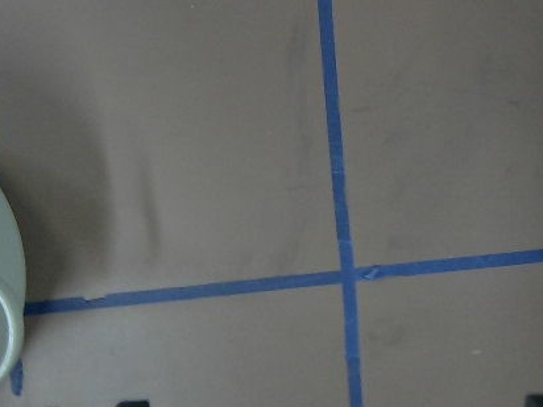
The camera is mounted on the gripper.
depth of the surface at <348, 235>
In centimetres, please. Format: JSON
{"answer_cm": 44.0}
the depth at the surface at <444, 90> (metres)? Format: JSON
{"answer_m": 0.427}
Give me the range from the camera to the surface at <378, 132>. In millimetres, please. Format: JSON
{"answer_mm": 431}
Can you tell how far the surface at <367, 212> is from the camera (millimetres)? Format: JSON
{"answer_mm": 438}
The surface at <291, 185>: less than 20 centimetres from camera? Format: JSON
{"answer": false}
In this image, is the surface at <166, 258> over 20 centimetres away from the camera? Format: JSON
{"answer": true}
